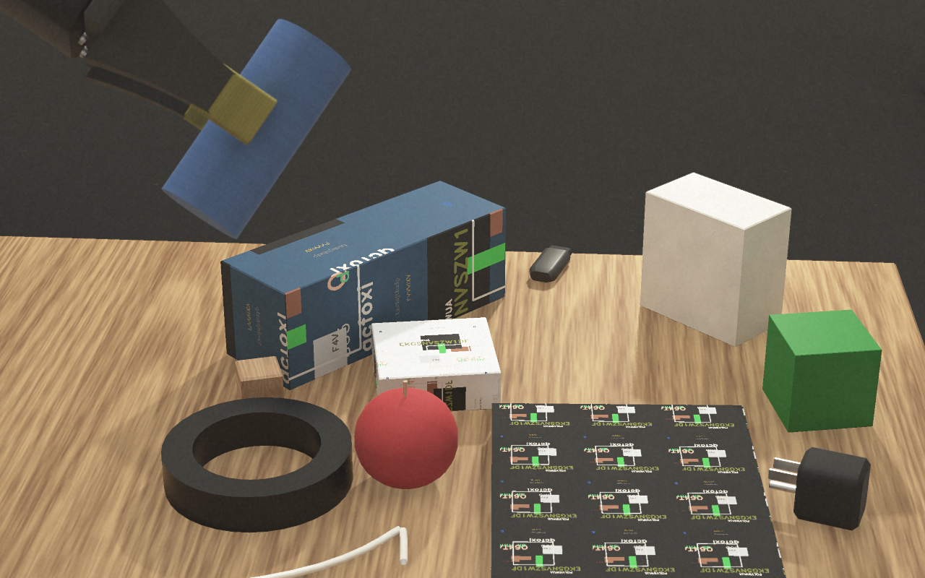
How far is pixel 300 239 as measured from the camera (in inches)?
46.34

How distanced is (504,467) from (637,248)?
2475mm

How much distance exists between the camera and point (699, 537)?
0.96 m

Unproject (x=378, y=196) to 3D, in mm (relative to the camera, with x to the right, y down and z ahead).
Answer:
(-179, -196, 3698)

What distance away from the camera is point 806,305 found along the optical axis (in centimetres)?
124.5

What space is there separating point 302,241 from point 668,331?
0.859 feet

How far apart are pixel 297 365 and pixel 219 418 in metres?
0.09

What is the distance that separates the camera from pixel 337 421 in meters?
1.05

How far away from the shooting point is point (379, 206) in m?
1.23

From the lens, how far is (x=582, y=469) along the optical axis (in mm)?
1020

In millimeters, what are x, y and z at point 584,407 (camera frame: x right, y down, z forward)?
(77, 74, 1085)

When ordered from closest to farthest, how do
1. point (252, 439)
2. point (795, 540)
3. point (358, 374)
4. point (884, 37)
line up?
point (795, 540) < point (252, 439) < point (358, 374) < point (884, 37)

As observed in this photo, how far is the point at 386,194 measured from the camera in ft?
12.17

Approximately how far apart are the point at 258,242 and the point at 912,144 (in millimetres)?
1535

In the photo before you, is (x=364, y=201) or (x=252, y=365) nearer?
(x=252, y=365)

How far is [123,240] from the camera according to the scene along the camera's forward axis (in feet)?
4.41

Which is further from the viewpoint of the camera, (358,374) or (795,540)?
(358,374)

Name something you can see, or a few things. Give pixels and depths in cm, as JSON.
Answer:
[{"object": "box", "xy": [363, 279], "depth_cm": 114.8}]
